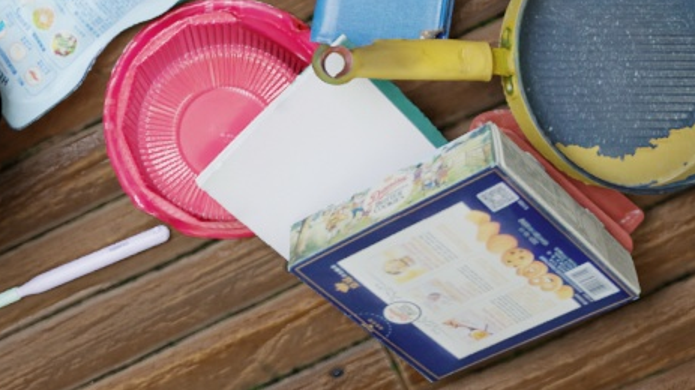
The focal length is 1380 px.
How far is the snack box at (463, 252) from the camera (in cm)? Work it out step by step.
Opposite edges: (291, 237), (637, 296)
Physical size across the view: about 25.3 cm
Apparent size = sqrt((637 - 291)^2 + (296 - 237)^2) = 351 px
Distance from the camera = focal length * physical size / apparent size = 1380 * 25.3 / 351 = 99.5 cm
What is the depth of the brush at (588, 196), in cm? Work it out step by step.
Opposite edges: (484, 112), (636, 229)
Physical size across the view: about 14.4 cm
Apparent size = sqrt((636 - 484)^2 + (229 - 112)^2) = 192 px
Distance from the camera = focal length * physical size / apparent size = 1380 * 14.4 / 192 = 103.5 cm
